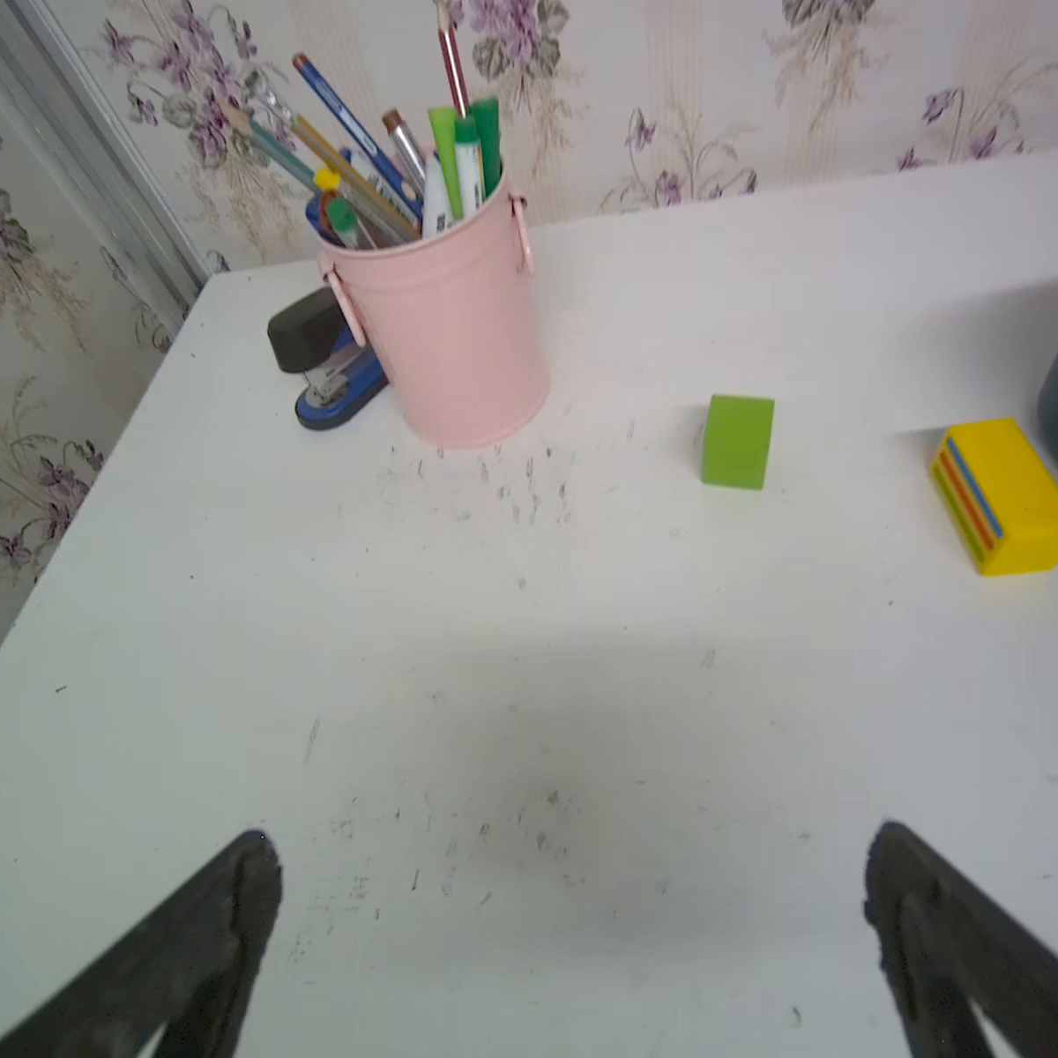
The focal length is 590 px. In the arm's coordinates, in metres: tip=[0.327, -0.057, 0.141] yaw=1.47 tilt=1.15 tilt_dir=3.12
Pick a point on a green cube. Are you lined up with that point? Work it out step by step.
Green cube: pixel (740, 416)
Spot straight below the gripper: (638, 944)
Offset right in the picture ≈ 0.063 m
Offset up in the picture ≈ 0.190 m
Picture right, in the arm's axes = (cos(yaw), sin(yaw)) = (cos(1.47), sin(1.47)) = (0.101, 0.995)
Picture up, in the arm's axes = (-sin(yaw), cos(yaw)) = (-0.995, 0.101)
Move = offset right × picture right + offset up × picture up = 0.063 × (0.101, 0.995) + 0.190 × (-0.995, 0.101) = (-0.183, 0.082) m
Goal = tip + move = (0.327, -0.057) + (-0.183, 0.082) = (0.144, 0.025) m
Length of the move = √((-0.183)² + 0.082²) = 0.201 m
Lined up (within 0.02 m)? 0.201 ≥ 0.02, so no
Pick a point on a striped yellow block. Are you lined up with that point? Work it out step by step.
Striped yellow block: pixel (1017, 519)
Spot straight below the gripper: (638, 944)
Offset right in the picture ≈ 0.156 m
Offset up in the picture ≈ 0.123 m
Picture right, in the arm's axes = (cos(yaw), sin(yaw)) = (cos(1.47), sin(1.47)) = (0.101, 0.995)
Picture up, in the arm's axes = (-sin(yaw), cos(yaw)) = (-0.995, 0.101)
Move = offset right × picture right + offset up × picture up = 0.156 × (0.101, 0.995) + 0.123 × (-0.995, 0.101) = (-0.107, 0.168) m
Goal = tip + move = (0.327, -0.057) + (-0.107, 0.168) = (0.220, 0.111) m
Length of the move = √((-0.107)² + 0.168²) = 0.199 m
Lined up (within 0.02 m)? 0.199 ≥ 0.02, so no
